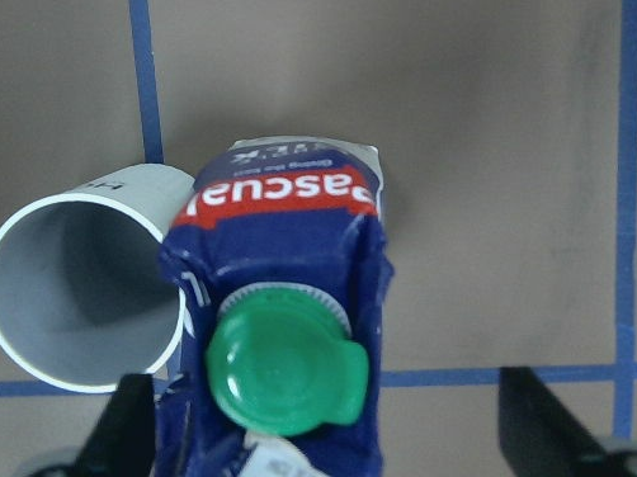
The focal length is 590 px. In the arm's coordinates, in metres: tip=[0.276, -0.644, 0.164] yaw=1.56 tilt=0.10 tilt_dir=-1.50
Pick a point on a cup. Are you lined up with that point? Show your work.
Cup: pixel (75, 302)
Going straight down, the gripper lands at: (323, 389)
Gap right in the image ≈ -0.124 m
Gap up in the image ≈ -0.016 m, ignoring height (the point only appears above the landing spot because of the viewpoint)
Image right, in the arm's axes = (cos(yaw), sin(yaw)) = (cos(1.56), sin(1.56)) = (0.011, 1.000)
Image up, in the arm's axes = (-sin(yaw), cos(yaw)) = (-1.000, 0.011)
Move = gap right · image right + gap up · image up = -0.124 · (0.011, 1.000) + (-0.016) · (-1.000, 0.011) = (0.015, -0.124) m
New position = tip + move = (0.276, -0.644) + (0.015, -0.124) = (0.291, -0.768) m
Length of the move = √(0.015² + (-0.124)²) = 0.125 m
Lined up (within 0.02 m)? 0.125 ≥ 0.02, so no
